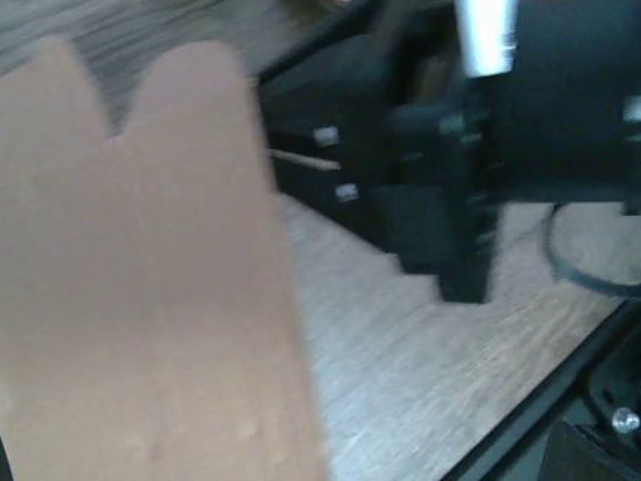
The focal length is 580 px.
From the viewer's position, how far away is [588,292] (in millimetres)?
401

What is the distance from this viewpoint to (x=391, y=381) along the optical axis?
1.103ft

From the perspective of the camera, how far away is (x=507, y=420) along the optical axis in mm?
362

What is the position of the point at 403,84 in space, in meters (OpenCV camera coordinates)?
(0.021, -0.040, 0.151)

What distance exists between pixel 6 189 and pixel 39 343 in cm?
5.9

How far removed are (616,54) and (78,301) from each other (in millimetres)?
175

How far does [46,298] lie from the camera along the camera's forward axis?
20.2 cm

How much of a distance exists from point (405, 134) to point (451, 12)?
0.045m

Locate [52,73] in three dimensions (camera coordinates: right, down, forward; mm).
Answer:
(-97, -61, 204)

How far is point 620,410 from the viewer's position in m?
0.381

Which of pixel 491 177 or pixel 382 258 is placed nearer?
pixel 491 177

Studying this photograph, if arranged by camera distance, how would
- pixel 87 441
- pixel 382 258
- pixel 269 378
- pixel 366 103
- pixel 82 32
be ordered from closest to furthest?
1. pixel 366 103
2. pixel 269 378
3. pixel 87 441
4. pixel 82 32
5. pixel 382 258

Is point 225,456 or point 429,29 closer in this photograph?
point 429,29

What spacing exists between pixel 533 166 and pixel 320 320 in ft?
0.636

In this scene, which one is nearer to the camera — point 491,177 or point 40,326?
point 491,177

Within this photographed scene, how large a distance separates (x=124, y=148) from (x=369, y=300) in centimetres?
18.8

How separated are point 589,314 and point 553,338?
0.113ft

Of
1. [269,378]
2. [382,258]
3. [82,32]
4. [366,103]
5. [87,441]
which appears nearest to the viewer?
[366,103]

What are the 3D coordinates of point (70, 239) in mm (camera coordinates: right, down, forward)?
(-87, -1, 197)

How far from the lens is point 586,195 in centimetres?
15.4

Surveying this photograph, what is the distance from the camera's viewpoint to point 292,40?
1.150ft

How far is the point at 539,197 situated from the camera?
159 millimetres

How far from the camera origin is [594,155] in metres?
0.144
